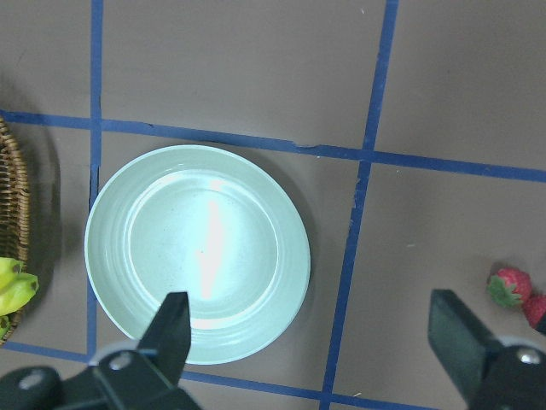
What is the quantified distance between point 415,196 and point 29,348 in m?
0.411

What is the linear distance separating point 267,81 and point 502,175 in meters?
0.212

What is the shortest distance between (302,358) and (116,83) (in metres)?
0.303

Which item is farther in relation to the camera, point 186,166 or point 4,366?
point 4,366

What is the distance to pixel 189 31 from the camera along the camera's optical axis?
1.081ft

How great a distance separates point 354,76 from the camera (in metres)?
0.326

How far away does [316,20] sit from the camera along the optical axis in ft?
1.049

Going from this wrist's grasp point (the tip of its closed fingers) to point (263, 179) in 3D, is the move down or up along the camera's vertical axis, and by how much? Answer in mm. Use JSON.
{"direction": "up", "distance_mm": 59}

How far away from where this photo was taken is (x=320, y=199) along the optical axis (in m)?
0.350

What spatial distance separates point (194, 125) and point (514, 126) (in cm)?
26.6

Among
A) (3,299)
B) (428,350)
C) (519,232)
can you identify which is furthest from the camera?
(428,350)

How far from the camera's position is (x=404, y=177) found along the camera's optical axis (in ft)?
1.115

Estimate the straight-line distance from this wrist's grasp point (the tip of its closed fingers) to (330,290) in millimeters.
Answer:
215

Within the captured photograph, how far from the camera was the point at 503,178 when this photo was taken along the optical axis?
0.334 meters

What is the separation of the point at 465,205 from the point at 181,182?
0.245 metres

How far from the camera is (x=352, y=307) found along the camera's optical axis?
369 millimetres

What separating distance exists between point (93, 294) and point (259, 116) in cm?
23.7

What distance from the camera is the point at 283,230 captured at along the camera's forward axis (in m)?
0.345

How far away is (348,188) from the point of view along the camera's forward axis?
346 millimetres

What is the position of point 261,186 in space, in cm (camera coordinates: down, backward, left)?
(-1.4, -33.6, 1.5)

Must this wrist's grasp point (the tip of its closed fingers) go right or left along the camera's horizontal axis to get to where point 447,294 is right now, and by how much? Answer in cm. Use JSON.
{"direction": "right", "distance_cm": 4.7}

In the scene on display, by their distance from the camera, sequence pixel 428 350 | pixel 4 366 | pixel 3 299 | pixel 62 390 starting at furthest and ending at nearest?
pixel 4 366 > pixel 428 350 > pixel 3 299 > pixel 62 390

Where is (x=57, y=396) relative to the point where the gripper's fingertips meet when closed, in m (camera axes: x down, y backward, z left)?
(0.007, 0.066, 0.063)

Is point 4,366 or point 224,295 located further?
point 4,366

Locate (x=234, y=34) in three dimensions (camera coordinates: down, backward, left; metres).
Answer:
(-0.139, -0.327, 0.037)

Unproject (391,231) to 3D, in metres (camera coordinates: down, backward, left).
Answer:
(0.024, -0.351, -0.098)
